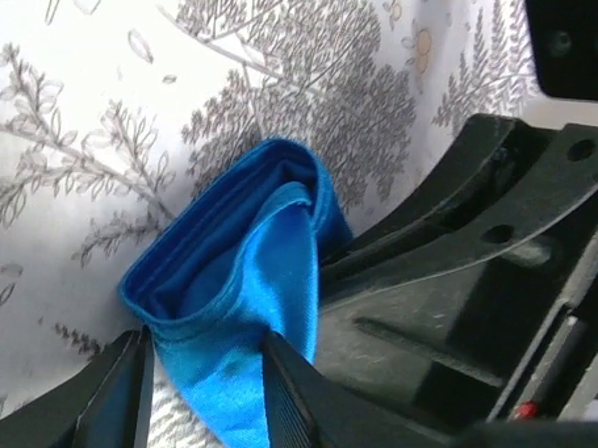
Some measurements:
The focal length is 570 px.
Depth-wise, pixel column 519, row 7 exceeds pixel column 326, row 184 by 127 millimetres.
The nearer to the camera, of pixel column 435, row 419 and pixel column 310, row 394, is pixel column 310, row 394.
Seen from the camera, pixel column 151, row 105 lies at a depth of 134 millimetres.
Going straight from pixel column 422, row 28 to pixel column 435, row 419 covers 143 millimetres.
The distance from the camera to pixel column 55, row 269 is 122 millimetres.
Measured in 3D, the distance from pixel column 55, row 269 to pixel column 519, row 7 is 261 millimetres.
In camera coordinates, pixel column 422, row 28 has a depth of 228 millimetres.
